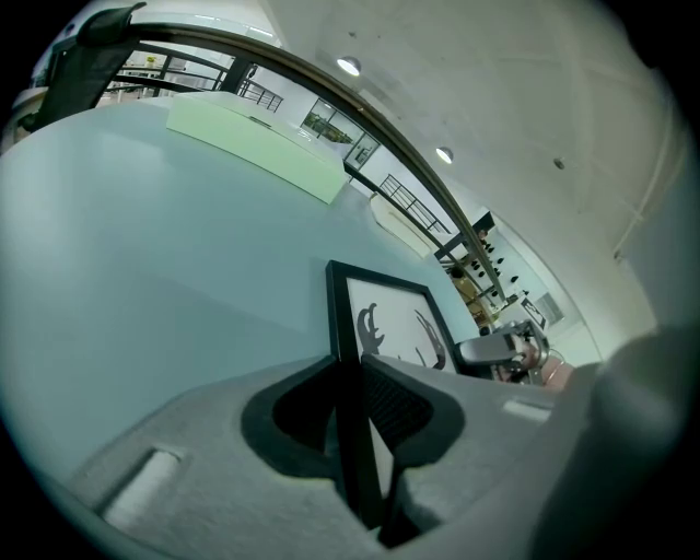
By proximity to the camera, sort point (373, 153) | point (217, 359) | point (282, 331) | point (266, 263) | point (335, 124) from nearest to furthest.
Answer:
point (217, 359) → point (282, 331) → point (266, 263) → point (335, 124) → point (373, 153)

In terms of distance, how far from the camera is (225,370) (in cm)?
6.7

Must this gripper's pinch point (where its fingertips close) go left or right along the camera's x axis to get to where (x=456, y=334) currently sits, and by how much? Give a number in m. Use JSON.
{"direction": "right", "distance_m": 0.223}

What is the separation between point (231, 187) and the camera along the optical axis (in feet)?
0.480

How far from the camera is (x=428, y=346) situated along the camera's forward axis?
16.2cm

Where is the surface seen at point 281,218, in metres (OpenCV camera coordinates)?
(-0.075, -0.066, 0.172)

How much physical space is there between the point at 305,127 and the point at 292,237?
653.9 cm

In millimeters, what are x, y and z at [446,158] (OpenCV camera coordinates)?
(2478, -3019, 3278)

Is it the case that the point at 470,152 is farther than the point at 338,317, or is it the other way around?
the point at 470,152

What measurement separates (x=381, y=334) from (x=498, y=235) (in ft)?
21.692

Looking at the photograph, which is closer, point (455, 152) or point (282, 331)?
point (282, 331)

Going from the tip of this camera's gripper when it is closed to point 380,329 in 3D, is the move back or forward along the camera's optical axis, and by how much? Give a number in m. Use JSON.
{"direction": "forward", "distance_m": 0.039}

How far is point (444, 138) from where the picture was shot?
132.62 inches

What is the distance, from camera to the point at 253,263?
117 millimetres

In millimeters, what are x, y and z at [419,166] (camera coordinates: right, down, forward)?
(291, -456, 577)

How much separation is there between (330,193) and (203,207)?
196 millimetres

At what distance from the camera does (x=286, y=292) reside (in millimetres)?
122

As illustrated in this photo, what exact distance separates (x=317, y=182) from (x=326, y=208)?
0.149 feet

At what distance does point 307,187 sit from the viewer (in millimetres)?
247

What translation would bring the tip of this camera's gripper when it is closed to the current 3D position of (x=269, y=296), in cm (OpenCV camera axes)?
(-6.5, -3.9, 0.1)

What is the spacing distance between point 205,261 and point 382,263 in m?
0.235

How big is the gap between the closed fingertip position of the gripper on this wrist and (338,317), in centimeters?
3.6

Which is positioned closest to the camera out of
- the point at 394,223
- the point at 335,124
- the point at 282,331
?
the point at 282,331

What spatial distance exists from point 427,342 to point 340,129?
6.605m

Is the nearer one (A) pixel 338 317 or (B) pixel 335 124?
(A) pixel 338 317

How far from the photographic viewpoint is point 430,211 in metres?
4.898

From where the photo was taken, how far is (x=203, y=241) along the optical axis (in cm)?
9.8
